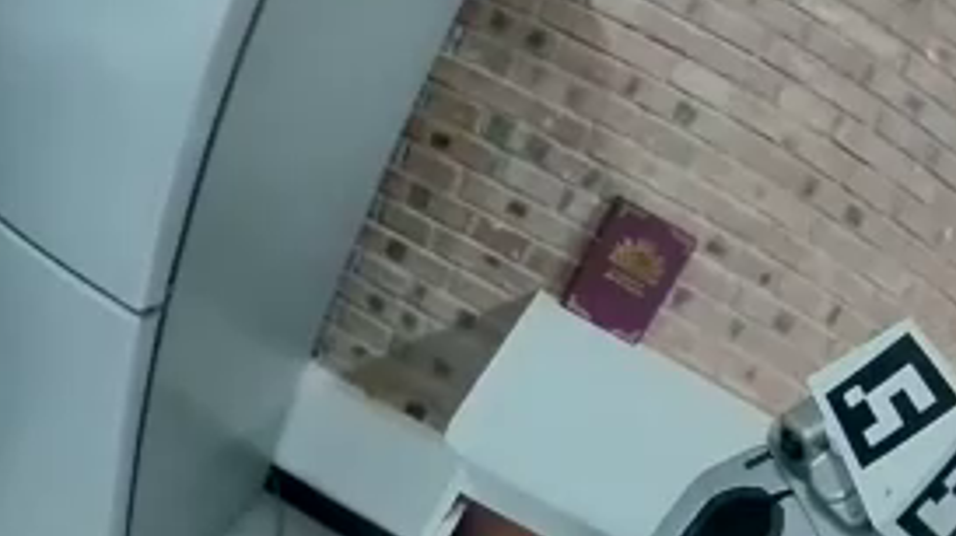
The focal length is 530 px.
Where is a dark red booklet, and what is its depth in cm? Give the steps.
Position in the image: (635, 257)
Edges: (586, 248), (666, 292)
Span in the image = √((666 − 586)² + (292 − 248)²) = 91 px
Actual span ≈ 16.2 cm
Distance from the camera = focal length × actual span / span in the image = 530 × 16.2 / 91 = 94.4 cm
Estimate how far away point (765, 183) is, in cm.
88.1
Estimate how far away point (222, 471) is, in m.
0.891
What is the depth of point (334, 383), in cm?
113.7
